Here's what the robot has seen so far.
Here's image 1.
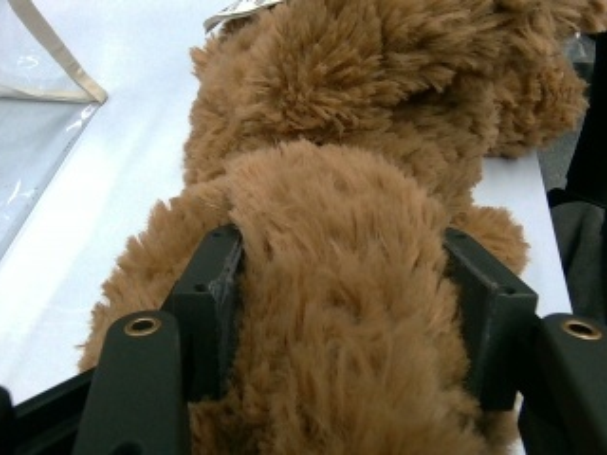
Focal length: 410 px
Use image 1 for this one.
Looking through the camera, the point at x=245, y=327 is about 0.084m away.
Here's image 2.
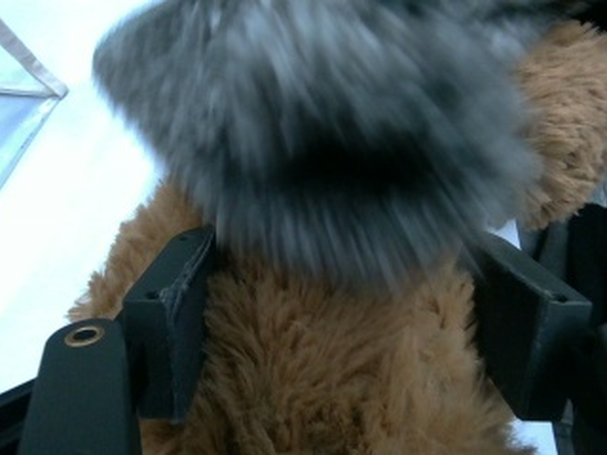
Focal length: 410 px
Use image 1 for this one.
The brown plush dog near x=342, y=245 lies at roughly 0.087m from the camera.
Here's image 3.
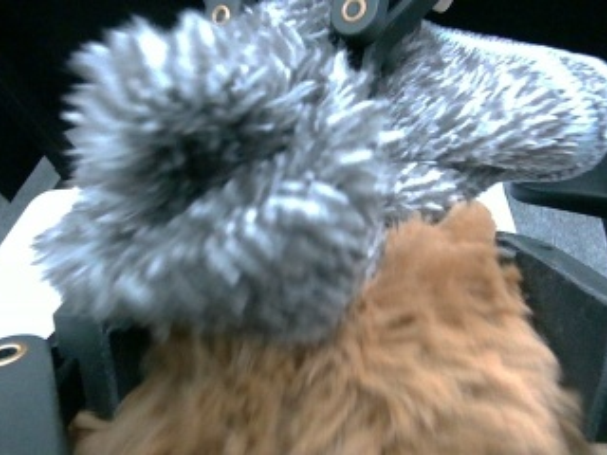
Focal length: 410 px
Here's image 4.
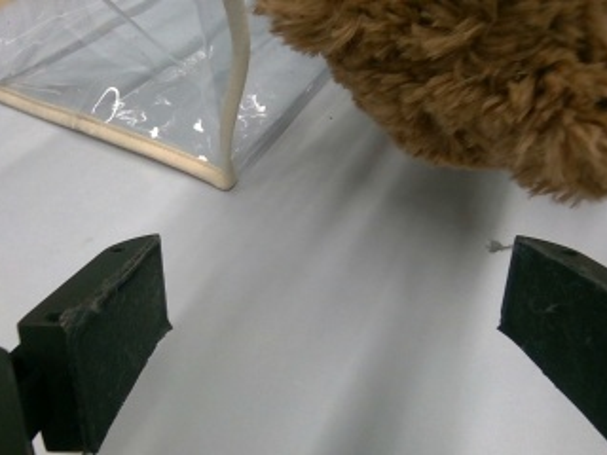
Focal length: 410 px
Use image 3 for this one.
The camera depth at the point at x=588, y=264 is 1.017m.
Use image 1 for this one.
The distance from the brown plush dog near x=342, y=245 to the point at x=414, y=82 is 0.089m.
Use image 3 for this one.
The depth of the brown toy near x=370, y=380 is 0.064m.
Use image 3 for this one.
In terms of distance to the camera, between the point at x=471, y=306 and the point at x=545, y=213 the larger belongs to the point at x=545, y=213.
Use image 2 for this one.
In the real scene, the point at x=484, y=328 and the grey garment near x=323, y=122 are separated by 0.053m, point to point.
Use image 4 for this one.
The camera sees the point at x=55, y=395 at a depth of 0.064m.
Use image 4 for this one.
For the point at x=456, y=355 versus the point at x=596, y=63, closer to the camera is the point at x=596, y=63.
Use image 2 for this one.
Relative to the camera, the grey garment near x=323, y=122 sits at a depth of 0.072m.
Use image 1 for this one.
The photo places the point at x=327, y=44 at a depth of 0.140m.
